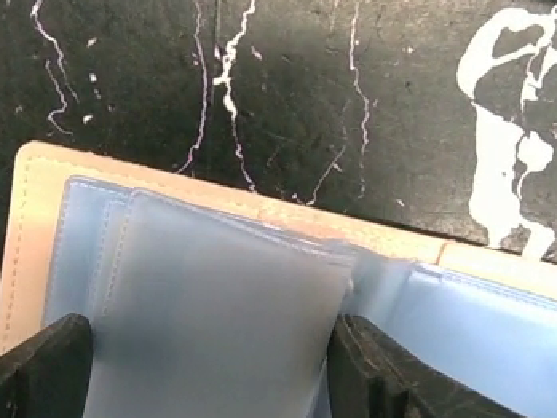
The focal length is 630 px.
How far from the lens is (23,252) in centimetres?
14.9

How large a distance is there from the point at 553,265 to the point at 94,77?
11.3 cm

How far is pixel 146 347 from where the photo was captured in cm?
14.5

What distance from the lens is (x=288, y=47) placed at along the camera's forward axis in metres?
0.139

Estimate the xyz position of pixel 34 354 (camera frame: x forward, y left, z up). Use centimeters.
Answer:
(10.6, 4.3, -2.6)

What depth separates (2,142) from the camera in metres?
0.145

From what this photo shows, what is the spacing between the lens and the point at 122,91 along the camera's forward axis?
14.2cm

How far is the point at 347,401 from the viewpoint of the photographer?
0.402 ft

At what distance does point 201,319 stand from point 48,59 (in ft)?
0.224

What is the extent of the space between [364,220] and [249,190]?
2.7 cm

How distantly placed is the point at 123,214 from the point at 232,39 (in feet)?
0.149

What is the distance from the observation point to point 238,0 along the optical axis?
0.137 meters

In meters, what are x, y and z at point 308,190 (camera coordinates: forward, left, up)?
(0.146, -0.007, 0.004)

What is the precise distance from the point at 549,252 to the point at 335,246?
0.163 feet

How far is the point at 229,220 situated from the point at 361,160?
0.033m

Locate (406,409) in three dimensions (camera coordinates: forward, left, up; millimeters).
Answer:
(87, -18, -28)

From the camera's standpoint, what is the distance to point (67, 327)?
127mm

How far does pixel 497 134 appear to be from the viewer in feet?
0.466
